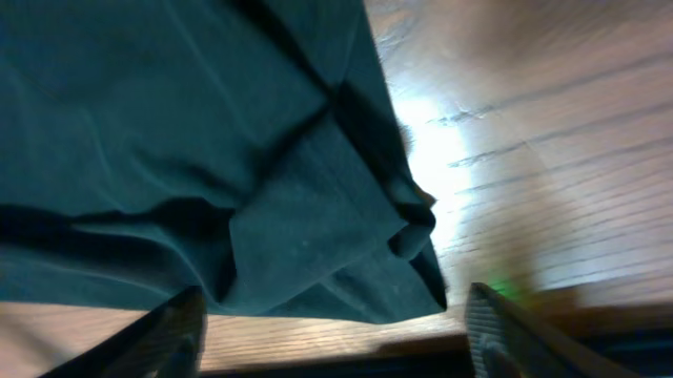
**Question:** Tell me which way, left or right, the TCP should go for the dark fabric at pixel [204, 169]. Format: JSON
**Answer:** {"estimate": "left"}

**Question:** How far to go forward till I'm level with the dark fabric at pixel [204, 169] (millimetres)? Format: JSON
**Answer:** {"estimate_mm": 109}

